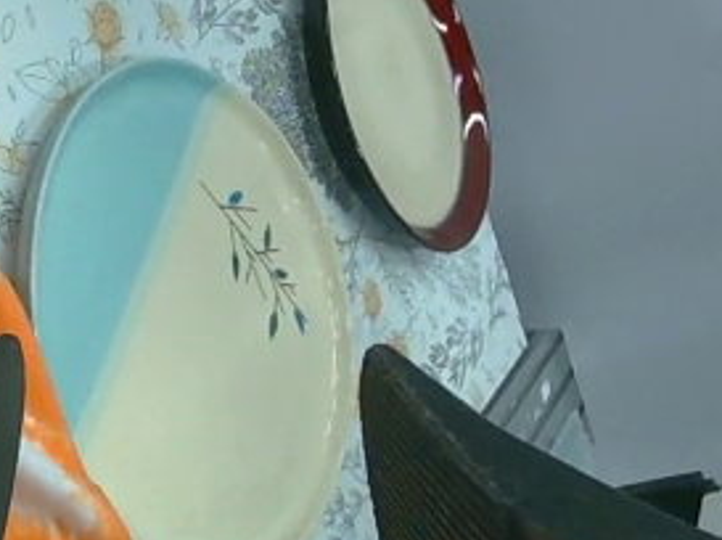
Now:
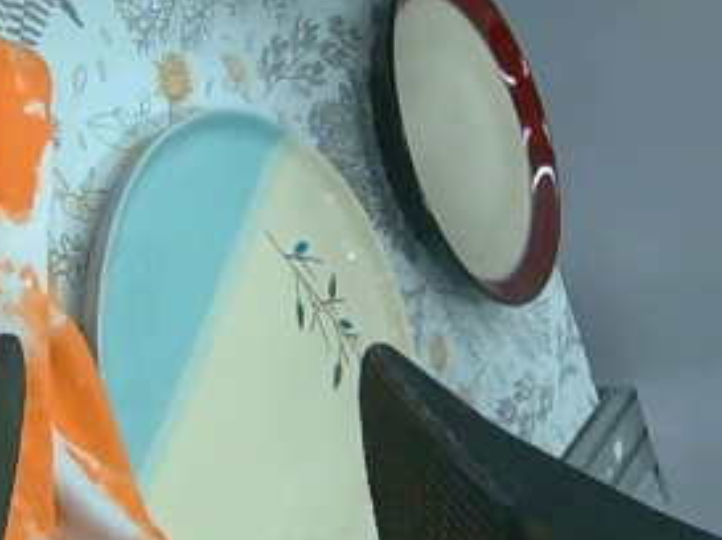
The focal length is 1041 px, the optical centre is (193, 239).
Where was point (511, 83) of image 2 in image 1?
[443, 30]
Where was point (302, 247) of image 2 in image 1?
[237, 197]
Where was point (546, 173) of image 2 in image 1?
[477, 120]
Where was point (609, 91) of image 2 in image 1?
[539, 37]
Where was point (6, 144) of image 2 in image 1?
out of view
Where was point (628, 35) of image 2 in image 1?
out of view
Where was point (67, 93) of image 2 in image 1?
out of view
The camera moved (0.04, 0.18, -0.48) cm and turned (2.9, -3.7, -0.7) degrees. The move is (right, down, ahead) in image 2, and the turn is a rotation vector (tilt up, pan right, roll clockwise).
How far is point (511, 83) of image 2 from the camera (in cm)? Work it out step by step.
Match in image 1: (443, 30)
Lens distortion: small
With the camera's turn undone = (443, 30) rotated by (-2.9, 3.7, 0.7) degrees = (515, 85)
Parallax in x = 515 − 511 = 4 px, too small to triangulate
Estimated depth ≈ 65.3 cm
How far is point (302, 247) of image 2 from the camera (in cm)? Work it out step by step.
Match in image 1: (237, 197)
Lens distortion: small
With the camera's turn undone = (237, 197) rotated by (-2.9, 3.7, 0.7) degrees = (305, 251)
Parallax in y = 251 − 247 = 4 px, too small to triangulate
Estimated depth ≈ 45.4 cm
